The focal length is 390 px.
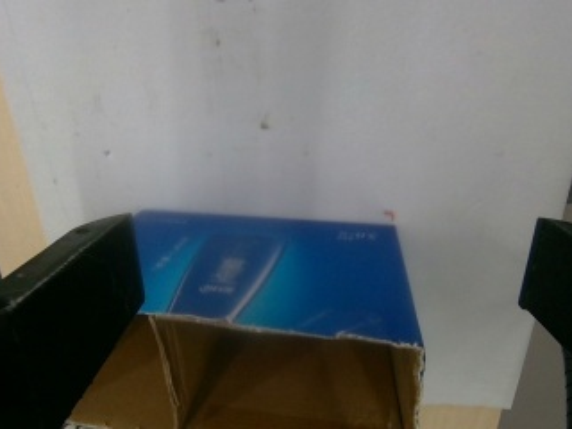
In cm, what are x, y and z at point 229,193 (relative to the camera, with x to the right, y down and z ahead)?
(-5.3, -1.9, 36.5)

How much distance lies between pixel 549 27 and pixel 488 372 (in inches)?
12.80

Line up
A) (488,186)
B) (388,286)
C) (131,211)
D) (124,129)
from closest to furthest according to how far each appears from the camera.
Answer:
(388,286), (488,186), (124,129), (131,211)

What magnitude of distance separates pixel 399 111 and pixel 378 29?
0.214 feet

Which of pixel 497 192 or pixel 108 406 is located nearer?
pixel 108 406

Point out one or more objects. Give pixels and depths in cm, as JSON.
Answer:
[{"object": "box", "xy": [288, 286], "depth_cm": 25.3}]

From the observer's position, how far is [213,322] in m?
0.219

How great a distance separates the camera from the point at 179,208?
14.93 inches

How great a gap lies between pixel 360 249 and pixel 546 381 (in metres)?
1.259

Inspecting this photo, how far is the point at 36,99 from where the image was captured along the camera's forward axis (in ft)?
1.178

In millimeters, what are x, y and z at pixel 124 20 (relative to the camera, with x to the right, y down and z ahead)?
(-134, -161, 321)

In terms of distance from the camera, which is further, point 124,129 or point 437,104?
point 124,129

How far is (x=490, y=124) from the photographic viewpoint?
30.9 centimetres

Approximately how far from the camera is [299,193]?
35.5cm

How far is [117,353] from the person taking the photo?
32.6 cm

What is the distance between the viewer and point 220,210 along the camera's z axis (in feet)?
1.224

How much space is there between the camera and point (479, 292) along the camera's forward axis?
14.40 inches

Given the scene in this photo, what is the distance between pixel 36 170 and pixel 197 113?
0.598 feet
